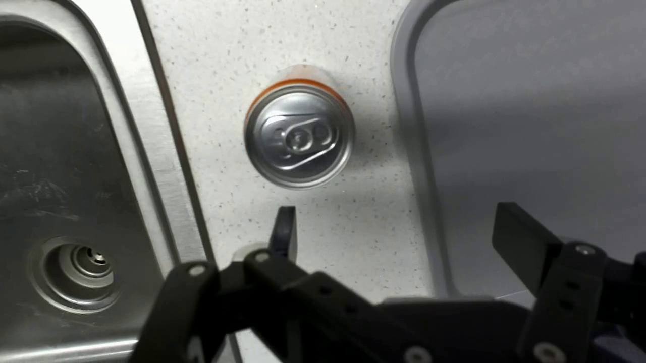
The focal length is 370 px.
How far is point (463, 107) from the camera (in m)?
0.281
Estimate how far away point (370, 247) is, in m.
0.324
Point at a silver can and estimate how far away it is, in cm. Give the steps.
Pixel: (299, 122)
Endpoints: (270, 86), (328, 181)
Apparent span = √((328 − 270)² + (181 − 86)²) = 111 px
Actual span ≈ 5.5 cm
Distance from the camera = focal length × actual span ÷ apparent span = 370 × 5.5 ÷ 111 = 18.3 cm
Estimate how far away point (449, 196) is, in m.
0.307
